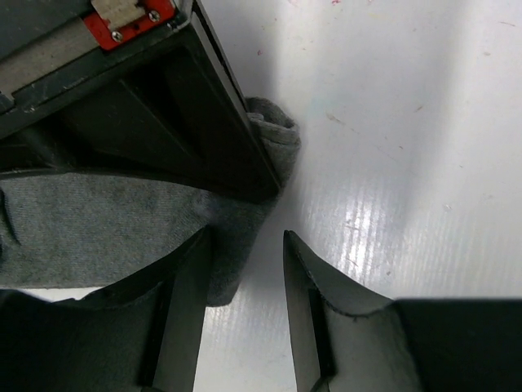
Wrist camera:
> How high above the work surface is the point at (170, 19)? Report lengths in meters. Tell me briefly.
It's 0.089 m up.
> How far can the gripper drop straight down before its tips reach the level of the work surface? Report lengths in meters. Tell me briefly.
I'd estimate 0.017 m.
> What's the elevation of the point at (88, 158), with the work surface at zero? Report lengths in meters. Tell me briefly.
Its height is 0.059 m.
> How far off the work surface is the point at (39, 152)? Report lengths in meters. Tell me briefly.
Its height is 0.070 m.
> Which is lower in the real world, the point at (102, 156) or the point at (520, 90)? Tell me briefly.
It's the point at (520, 90).
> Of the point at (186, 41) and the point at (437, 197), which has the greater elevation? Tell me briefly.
It's the point at (186, 41).
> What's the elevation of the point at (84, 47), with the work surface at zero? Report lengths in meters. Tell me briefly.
It's 0.090 m up.
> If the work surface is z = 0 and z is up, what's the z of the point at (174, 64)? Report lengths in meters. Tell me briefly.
Its height is 0.074 m.
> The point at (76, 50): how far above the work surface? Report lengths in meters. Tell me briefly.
Its height is 0.090 m.
